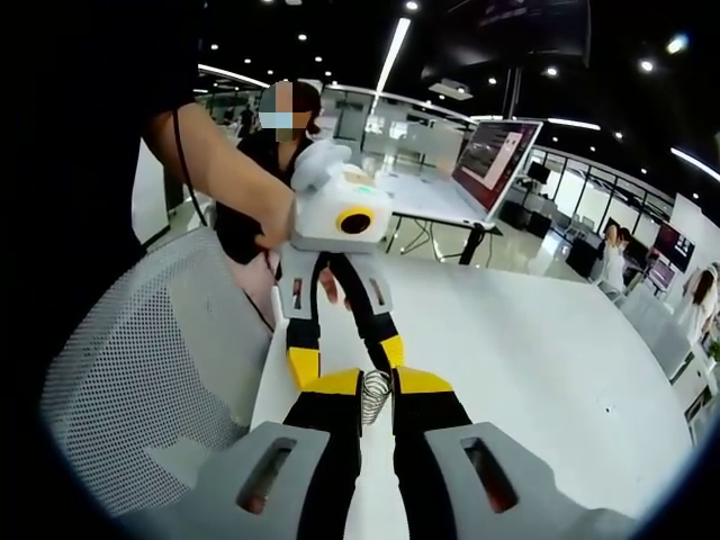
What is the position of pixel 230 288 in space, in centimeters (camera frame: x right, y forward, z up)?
(-15.9, 23.6, -2.7)

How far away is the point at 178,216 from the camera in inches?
80.93

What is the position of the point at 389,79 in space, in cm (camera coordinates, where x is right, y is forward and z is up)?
(45.5, 436.6, 439.0)

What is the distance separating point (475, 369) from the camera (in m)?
0.310

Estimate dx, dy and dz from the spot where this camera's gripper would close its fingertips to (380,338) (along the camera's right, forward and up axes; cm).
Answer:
(0.4, 6.1, 0.3)

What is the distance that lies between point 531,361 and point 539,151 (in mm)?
6518

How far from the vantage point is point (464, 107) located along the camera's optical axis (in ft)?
14.904

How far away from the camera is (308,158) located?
0.158 meters

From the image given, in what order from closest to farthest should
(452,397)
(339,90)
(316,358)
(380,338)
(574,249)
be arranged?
(452,397)
(316,358)
(380,338)
(574,249)
(339,90)

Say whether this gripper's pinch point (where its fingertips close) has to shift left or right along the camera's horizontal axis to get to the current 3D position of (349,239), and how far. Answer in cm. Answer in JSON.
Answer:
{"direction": "left", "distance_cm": 2.1}

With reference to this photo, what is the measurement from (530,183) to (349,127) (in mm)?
4273

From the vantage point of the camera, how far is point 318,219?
167 mm

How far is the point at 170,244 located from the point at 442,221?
1.432 feet

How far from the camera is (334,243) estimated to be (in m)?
0.188

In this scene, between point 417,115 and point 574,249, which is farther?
point 417,115

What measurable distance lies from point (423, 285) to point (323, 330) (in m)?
0.239

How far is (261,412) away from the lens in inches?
7.96

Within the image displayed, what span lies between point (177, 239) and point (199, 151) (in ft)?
0.367

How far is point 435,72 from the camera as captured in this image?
12.082ft

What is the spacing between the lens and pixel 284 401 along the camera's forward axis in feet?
0.733

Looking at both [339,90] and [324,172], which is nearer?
[324,172]

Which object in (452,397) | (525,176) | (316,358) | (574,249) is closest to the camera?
(452,397)

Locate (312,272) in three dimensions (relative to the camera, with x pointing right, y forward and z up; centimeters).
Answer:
(-4.7, 18.8, -0.6)

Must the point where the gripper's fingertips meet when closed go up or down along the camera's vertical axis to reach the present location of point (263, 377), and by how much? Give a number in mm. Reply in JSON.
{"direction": "down", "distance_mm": 73}

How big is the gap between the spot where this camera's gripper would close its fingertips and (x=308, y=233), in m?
0.110

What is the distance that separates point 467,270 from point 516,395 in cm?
36.3

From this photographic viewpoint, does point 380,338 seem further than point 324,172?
Yes
